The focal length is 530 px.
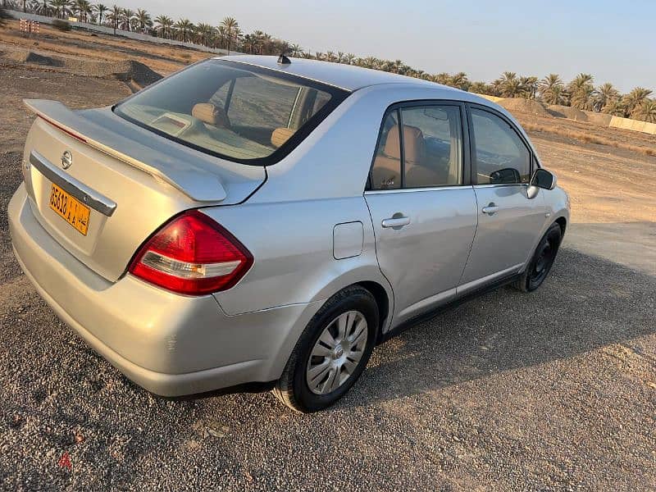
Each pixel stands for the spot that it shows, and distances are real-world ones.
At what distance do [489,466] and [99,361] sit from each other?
220cm

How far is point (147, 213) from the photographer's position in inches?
83.4

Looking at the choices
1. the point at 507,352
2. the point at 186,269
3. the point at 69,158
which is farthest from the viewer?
the point at 507,352

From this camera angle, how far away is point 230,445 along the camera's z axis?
2572mm

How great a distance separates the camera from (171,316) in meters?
2.09

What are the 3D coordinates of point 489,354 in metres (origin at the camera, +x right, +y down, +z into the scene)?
(1.18, 0.79, 3.88)

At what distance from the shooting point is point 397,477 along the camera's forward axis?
2566mm

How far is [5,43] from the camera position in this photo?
33.4 m

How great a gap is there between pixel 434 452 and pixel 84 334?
71.7 inches

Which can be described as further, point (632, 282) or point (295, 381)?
point (632, 282)

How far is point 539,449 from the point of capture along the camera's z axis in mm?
2941

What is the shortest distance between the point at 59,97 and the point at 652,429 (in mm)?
14091

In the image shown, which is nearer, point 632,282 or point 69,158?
point 69,158

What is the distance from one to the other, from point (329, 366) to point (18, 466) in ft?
4.84

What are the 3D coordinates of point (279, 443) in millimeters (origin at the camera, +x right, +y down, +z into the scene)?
(-243, 981, 2650)

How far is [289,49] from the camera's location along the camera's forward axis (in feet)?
255

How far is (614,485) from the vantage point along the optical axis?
2.76 meters

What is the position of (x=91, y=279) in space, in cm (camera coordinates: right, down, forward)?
(-103, 14, 233)

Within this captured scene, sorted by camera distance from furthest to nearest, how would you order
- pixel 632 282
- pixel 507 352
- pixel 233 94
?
pixel 632 282
pixel 507 352
pixel 233 94

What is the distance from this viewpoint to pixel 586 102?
256 ft

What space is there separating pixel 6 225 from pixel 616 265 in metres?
6.65

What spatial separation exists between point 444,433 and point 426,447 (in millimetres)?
184
